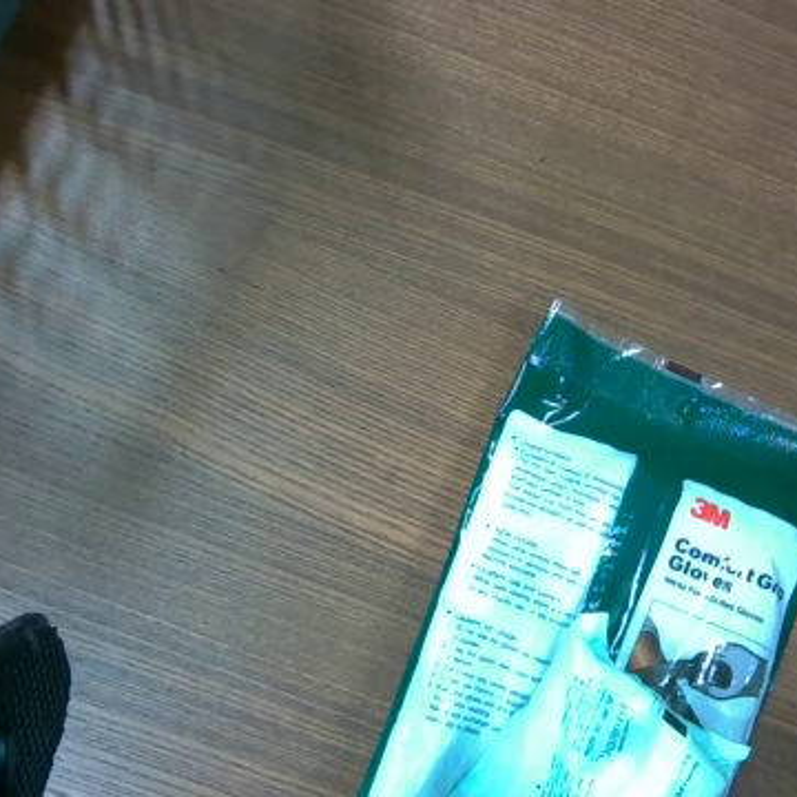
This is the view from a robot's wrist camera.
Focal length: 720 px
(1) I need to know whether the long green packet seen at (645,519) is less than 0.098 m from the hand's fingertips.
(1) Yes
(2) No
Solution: 2
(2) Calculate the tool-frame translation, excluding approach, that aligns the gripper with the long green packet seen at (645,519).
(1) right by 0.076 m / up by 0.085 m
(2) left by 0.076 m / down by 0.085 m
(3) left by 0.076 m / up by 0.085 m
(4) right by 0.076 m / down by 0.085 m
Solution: 4
